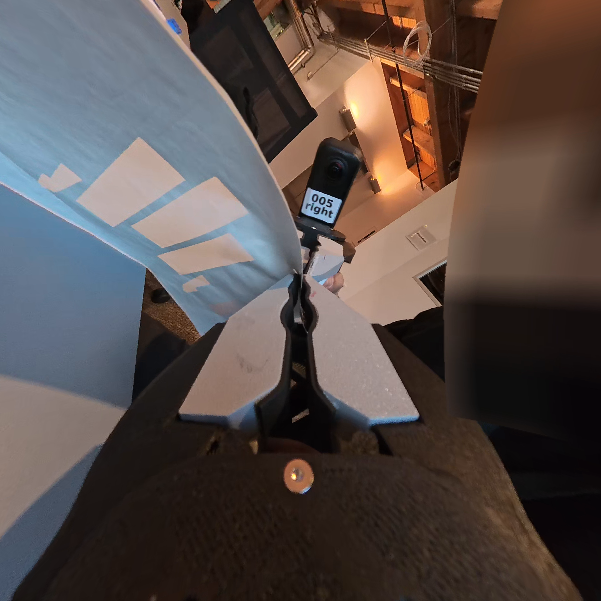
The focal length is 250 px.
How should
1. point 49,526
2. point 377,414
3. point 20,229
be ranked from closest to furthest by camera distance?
point 377,414
point 49,526
point 20,229

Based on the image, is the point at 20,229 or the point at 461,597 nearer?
the point at 461,597

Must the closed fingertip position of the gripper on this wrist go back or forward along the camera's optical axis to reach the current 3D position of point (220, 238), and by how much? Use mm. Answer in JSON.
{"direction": "back", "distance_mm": 25}

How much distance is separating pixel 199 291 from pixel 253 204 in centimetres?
7.4

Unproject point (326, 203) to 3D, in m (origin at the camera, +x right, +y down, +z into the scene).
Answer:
(0.028, -0.107, 0.278)

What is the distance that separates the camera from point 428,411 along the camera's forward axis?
0.066 metres

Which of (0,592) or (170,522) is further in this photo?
(0,592)

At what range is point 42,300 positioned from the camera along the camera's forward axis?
129mm

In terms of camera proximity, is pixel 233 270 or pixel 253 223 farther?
pixel 233 270

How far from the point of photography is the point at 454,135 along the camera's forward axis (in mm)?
4135

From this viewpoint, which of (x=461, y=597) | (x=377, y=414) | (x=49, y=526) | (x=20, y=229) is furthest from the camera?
(x=20, y=229)

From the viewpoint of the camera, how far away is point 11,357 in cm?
10.8

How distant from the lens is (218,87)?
0.269ft

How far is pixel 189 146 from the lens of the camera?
95 millimetres

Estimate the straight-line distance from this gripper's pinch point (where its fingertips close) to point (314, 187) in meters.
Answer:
0.158

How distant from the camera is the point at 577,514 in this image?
7.04 inches

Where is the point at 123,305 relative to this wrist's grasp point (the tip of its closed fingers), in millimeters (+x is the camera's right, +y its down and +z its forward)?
(-117, 18, 15)

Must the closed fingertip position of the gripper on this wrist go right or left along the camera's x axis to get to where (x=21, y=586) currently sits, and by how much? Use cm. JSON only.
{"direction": "left", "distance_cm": 4.5}

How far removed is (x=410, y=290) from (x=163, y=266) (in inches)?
103.45

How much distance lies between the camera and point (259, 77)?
97.5 cm

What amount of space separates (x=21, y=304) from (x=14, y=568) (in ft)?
0.334

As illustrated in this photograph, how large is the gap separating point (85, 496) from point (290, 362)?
5.4cm

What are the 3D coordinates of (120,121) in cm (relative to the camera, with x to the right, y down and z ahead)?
(-6.6, -6.5, 9.2)

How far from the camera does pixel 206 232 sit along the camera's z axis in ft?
0.415

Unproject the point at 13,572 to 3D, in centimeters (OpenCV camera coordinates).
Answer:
(-9.1, 8.7, 8.0)

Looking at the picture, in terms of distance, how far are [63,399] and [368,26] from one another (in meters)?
6.781

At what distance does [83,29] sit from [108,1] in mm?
11
